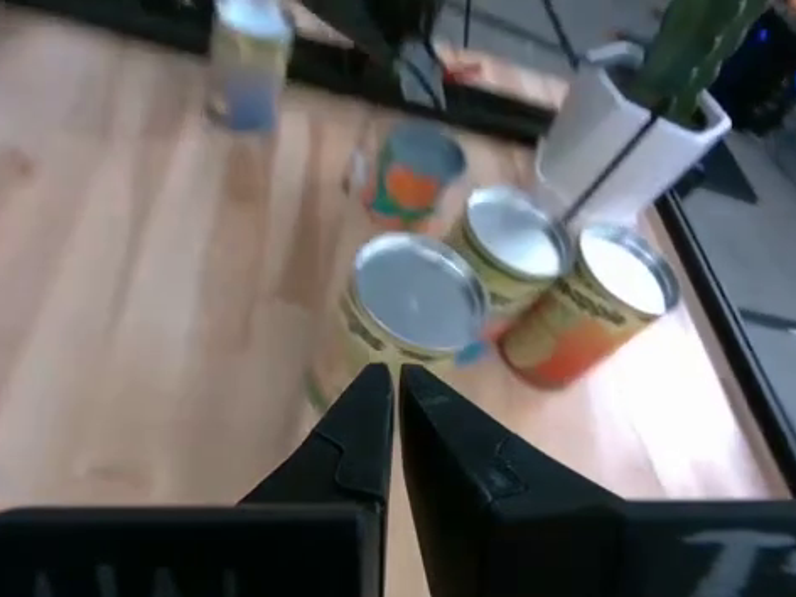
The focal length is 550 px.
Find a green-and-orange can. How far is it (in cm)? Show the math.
Position in the image: (420, 162)
Opposite edges: (376, 221), (440, 132)
Size in pixels = sqrt((440 - 376)**2 + (221 - 132)**2) = 110 px
Real size ~ 8.1 cm
Depth = focal length * real size / size in pixels = 550 * 8.1 / 110 = 40.5 cm
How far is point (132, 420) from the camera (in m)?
0.32
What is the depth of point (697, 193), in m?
2.46
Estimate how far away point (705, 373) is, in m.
0.49
